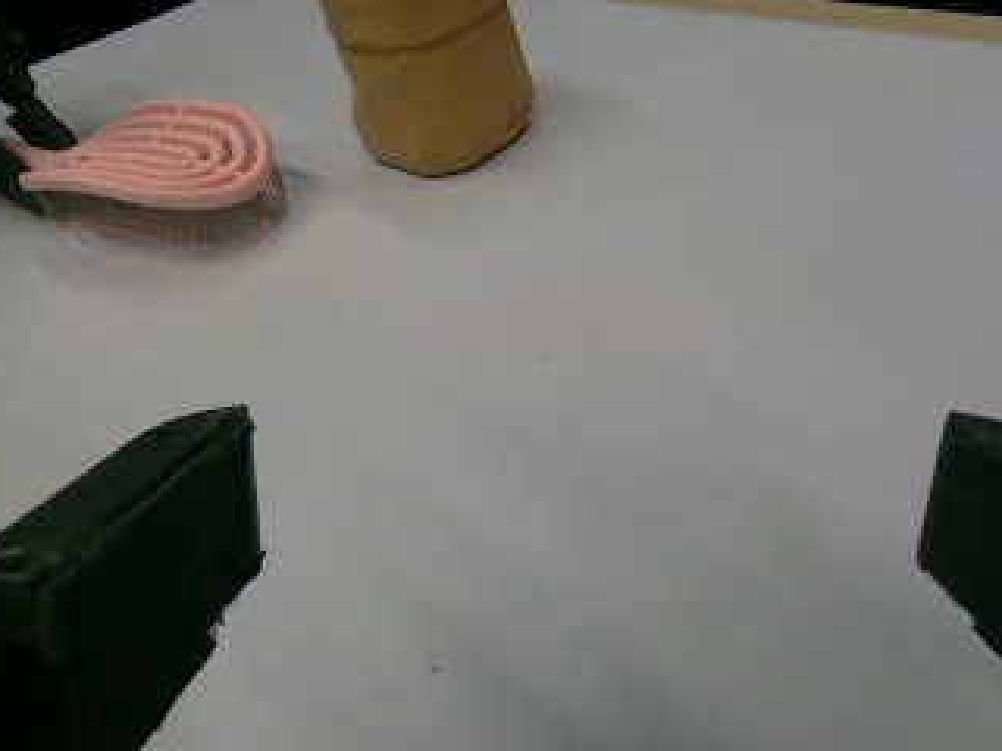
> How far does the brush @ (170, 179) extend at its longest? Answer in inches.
Approximately 4.5 inches.
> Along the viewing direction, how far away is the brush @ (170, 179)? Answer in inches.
About 10.9 inches.
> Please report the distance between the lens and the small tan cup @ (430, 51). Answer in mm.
The camera is 269 millimeters from the small tan cup @ (430, 51).
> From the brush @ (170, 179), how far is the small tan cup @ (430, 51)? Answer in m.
Around 0.118 meters, point to point.
